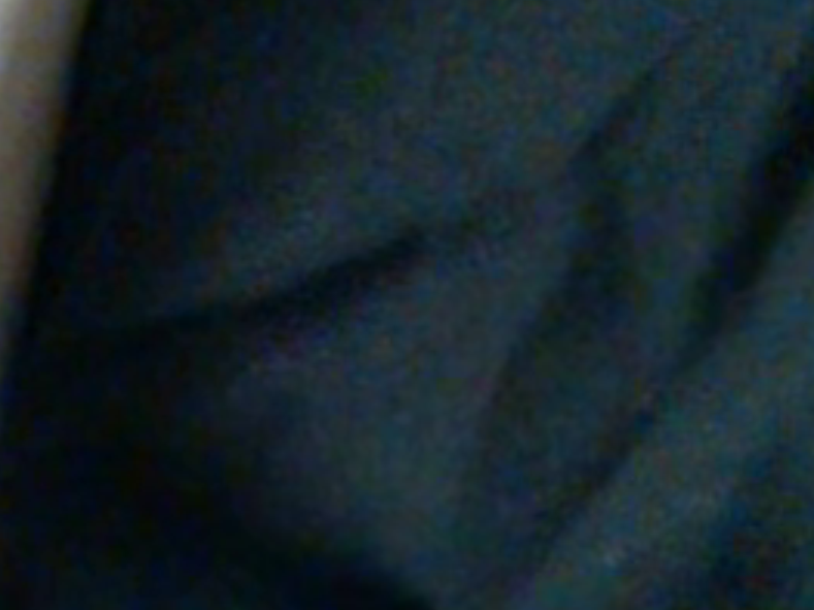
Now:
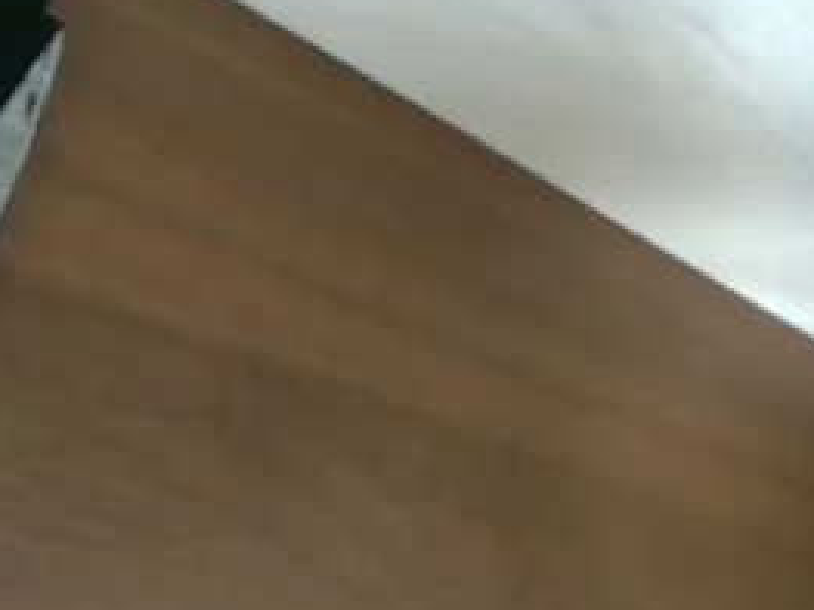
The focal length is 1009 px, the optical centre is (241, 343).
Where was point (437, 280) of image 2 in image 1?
out of view
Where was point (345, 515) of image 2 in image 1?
out of view
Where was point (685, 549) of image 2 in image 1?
out of view
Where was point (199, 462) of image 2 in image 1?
out of view
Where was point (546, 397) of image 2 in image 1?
out of view
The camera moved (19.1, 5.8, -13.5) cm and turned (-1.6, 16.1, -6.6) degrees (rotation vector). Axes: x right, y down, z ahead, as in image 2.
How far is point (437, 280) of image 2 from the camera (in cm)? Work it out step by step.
In image 1: out of view, so can't triangulate
Estimated depth ≈ 51.3 cm
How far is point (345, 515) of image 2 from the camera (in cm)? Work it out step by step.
In image 1: out of view, so can't triangulate
Estimated depth ≈ 46.6 cm
